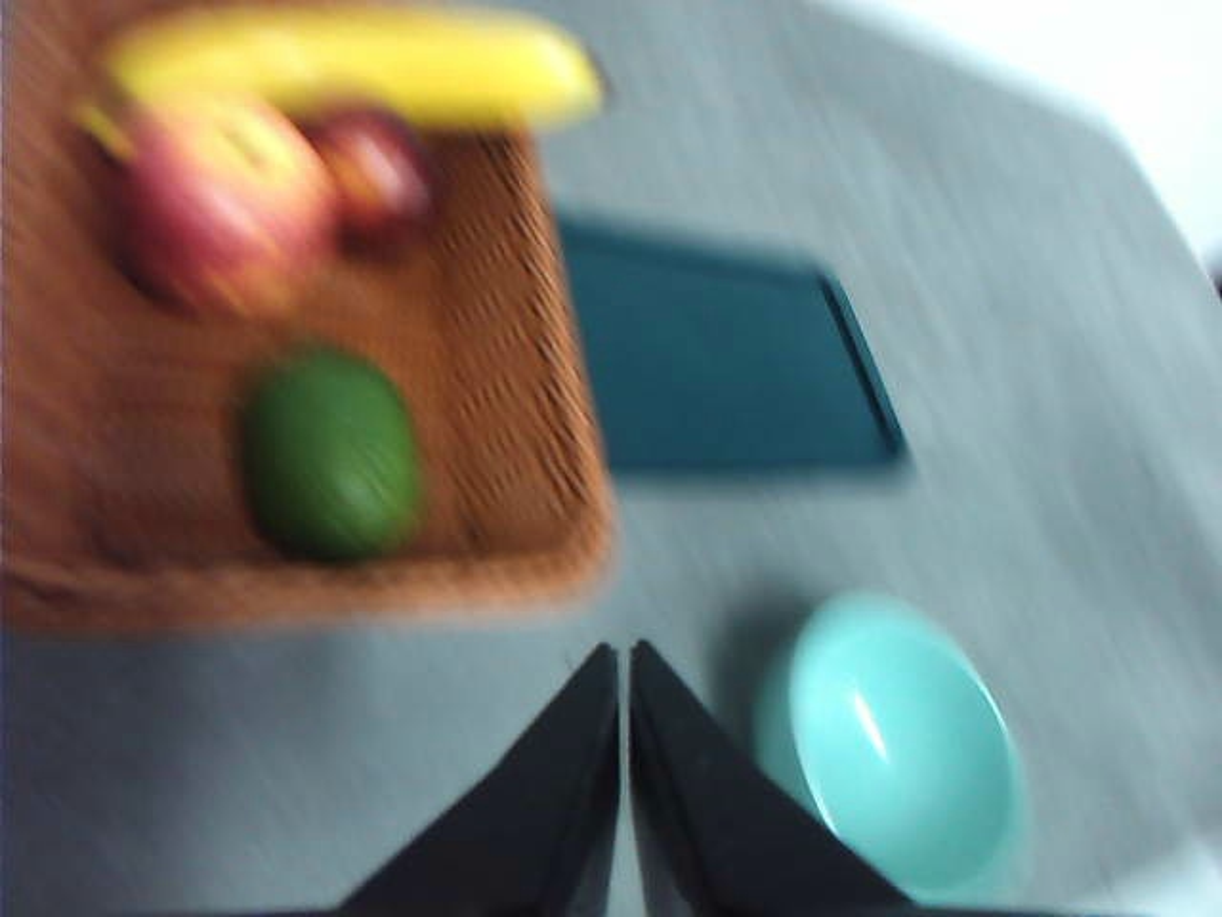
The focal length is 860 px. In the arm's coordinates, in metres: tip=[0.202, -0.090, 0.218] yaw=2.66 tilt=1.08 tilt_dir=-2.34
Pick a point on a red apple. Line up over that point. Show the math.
Red apple: at (226, 190)
Where the gripper would land: (320, 916)
Error right in the image ~ -0.090 m
Error up in the image ~ 0.192 m
Image right, in the arm's axes = (cos(yaw), sin(yaw)) = (cos(2.66), sin(2.66)) = (-0.886, 0.463)
Image up, in the arm's axes = (-sin(yaw), cos(yaw)) = (-0.463, -0.886)
Move = error right * image right + error up * image up = -0.090 * (-0.886, 0.463) + 0.192 * (-0.463, -0.886) = (-0.009, -0.212) m
Target = tip + move = (0.202, -0.090) + (-0.009, -0.212) = (0.193, -0.302) m
Length of the move = sqrt((-0.009)**2 + (-0.212)**2) = 0.212 m
Lined up to begin with (within 0.02 m)? 0.212 >= 0.02, so no
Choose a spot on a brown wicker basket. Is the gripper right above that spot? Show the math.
Brown wicker basket: at (128, 533)
Where the gripper would land: (320, 916)
Error right in the image ~ -0.086 m
Error up in the image ~ 0.103 m
Image right, in the arm's axes = (cos(yaw), sin(yaw)) = (cos(2.66), sin(2.66)) = (-0.886, 0.463)
Image up, in the arm's axes = (-sin(yaw), cos(yaw)) = (-0.463, -0.886)
Move = error right * image right + error up * image up = -0.086 * (-0.886, 0.463) + 0.103 * (-0.463, -0.886) = (0.029, -0.131) m
Target = tip + move = (0.202, -0.090) + (0.029, -0.131) = (0.231, -0.221) m
Length of the move = sqrt(0.029**2 + (-0.131)**2) = 0.134 m
Lined up (within 0.02 m)? 0.134 >= 0.02, so no
